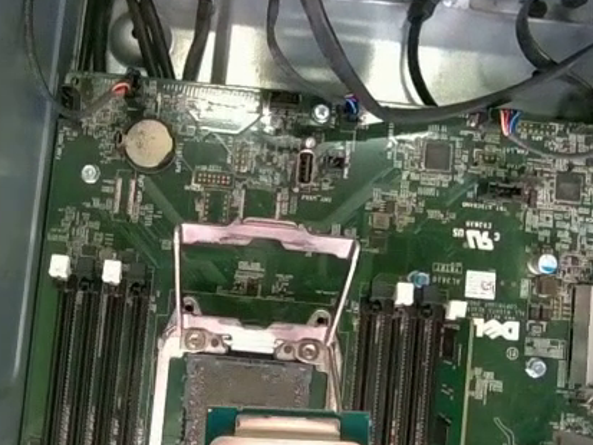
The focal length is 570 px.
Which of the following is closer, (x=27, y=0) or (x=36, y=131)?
(x=27, y=0)

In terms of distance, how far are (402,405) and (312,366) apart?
0.133ft

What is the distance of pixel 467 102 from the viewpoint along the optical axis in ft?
0.812

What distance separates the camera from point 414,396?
23.4 centimetres

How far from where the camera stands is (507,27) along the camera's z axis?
27.7cm

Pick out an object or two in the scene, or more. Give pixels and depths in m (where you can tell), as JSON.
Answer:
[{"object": "green motherboard", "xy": [470, 203], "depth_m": 0.251}, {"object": "bare socket", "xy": [243, 396]}]

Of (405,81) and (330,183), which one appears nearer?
(330,183)

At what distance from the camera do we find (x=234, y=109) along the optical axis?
244 millimetres

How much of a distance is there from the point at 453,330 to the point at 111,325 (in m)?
0.136

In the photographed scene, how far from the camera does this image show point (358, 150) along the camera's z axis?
248 mm

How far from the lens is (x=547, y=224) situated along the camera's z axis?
0.831 feet

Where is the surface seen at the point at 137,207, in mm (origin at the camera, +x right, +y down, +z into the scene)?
(-67, -6, 235)

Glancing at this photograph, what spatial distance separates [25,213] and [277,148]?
10.6 cm

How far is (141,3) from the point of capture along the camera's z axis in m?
0.253

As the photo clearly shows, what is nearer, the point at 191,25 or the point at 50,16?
the point at 50,16

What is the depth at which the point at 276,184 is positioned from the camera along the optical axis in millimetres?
243

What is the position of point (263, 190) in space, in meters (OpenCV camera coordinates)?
(-0.014, -0.013, 0.242)

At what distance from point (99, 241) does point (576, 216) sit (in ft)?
0.669
